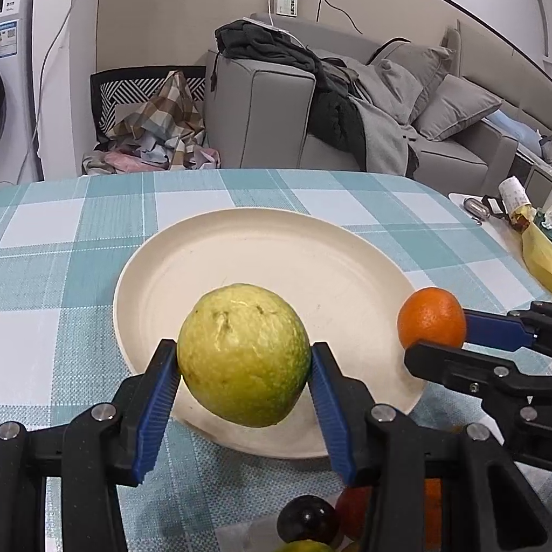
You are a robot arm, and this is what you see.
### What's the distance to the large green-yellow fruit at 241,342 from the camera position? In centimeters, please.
I'd estimate 9.8 centimeters.

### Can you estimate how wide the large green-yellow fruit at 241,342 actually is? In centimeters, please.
Best guess: 4.5 centimeters.

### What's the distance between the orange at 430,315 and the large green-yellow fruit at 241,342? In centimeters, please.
Roughly 9.7 centimeters in a straight line.

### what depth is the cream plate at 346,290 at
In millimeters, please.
237 millimeters, roughly.

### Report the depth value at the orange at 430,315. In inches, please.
Approximately 5.4 inches.

